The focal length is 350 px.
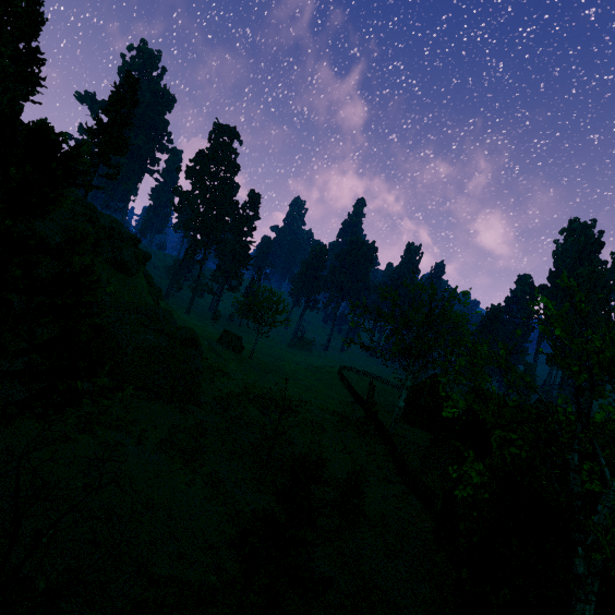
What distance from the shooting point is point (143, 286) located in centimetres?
4093

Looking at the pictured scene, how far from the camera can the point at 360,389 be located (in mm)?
64525

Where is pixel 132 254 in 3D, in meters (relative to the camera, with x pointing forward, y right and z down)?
(36.98, -18.32, -5.53)

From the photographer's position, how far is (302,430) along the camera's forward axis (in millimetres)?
31489

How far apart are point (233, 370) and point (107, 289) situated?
102ft

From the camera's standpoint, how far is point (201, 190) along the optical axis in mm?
75599

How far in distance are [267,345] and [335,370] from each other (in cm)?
1985

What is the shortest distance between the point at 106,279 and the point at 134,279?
16.1ft

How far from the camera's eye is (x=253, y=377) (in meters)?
41.1

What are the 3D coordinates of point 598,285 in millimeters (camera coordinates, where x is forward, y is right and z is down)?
(74751, 63870, -4906)

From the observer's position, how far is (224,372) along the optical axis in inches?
1490

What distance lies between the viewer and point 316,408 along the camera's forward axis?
37.9 metres

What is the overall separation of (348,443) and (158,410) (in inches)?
668

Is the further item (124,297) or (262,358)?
(262,358)

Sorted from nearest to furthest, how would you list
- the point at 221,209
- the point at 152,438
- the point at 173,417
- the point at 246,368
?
the point at 152,438, the point at 173,417, the point at 246,368, the point at 221,209

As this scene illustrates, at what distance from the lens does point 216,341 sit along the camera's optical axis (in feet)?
156

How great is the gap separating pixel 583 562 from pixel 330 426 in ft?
81.6

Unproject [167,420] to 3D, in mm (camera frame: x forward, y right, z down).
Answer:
(22783, -9006, 7229)

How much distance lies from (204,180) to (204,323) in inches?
1216

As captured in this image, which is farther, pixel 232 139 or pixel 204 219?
pixel 232 139

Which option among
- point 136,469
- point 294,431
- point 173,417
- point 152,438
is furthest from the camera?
point 294,431

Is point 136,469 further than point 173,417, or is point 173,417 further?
point 173,417

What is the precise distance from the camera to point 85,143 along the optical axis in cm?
919
